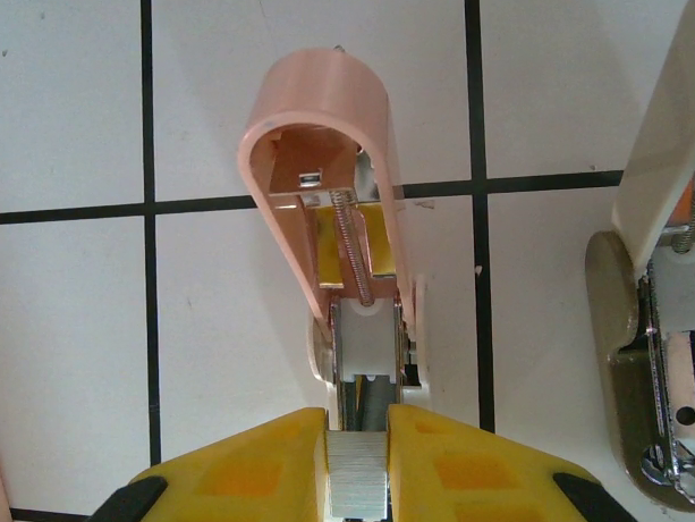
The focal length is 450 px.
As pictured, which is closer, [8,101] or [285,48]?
[285,48]

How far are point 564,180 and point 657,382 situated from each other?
0.05m

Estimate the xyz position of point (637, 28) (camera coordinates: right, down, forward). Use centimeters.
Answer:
(7.3, -5.8, 11.3)

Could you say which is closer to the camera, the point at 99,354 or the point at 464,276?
the point at 464,276

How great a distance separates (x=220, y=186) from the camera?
0.445ft

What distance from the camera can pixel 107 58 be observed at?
0.475 feet

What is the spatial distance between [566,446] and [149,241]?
0.13 meters

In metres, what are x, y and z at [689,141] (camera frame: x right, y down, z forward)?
(0.050, -0.017, 0.064)

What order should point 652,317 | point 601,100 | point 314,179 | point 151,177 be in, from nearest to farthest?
point 314,179
point 652,317
point 601,100
point 151,177

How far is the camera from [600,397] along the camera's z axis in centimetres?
11.3

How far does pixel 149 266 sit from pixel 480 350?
103 mm

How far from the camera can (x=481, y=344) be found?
11.9 centimetres

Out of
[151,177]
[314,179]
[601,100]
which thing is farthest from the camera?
[151,177]

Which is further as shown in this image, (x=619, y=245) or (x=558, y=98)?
(x=558, y=98)

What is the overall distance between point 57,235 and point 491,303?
13.9 centimetres

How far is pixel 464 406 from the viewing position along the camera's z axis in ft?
0.39

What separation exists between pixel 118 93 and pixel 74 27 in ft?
0.10

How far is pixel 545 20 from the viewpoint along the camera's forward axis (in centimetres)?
11.7

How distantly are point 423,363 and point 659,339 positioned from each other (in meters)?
0.05

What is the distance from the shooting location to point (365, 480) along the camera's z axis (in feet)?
0.30

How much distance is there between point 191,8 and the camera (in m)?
0.14

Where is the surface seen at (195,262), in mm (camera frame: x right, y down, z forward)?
(-47, 1, 137)

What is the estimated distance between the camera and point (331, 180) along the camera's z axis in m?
0.06
